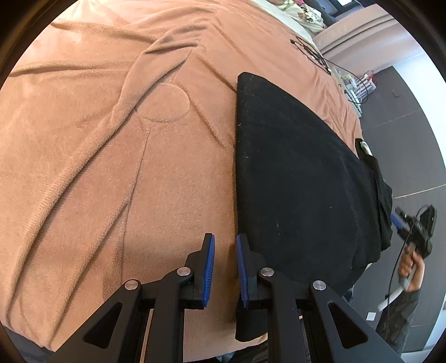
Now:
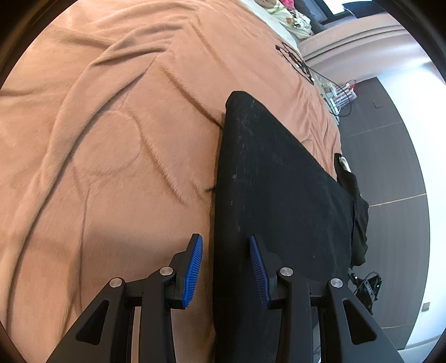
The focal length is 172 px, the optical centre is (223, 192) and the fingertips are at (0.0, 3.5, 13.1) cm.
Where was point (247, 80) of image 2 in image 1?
[267, 69]
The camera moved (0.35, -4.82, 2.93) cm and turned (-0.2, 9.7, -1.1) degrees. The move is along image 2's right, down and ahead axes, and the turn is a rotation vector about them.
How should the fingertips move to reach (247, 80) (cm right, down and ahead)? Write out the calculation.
In image 1: (267, 69)
Lens distortion: too large to triangulate
Depth by eye ≈ 21.7 cm
Right of the camera ≈ 3.6 cm
Down from the camera ≈ -16.8 cm
Offset = (right, down, depth) - fingertips = (3.6, -16.8, 21.7) - (0.0, 3.5, 13.1) = (3.6, -20.3, 8.6) cm
Would closing now pinch that exact spot? no
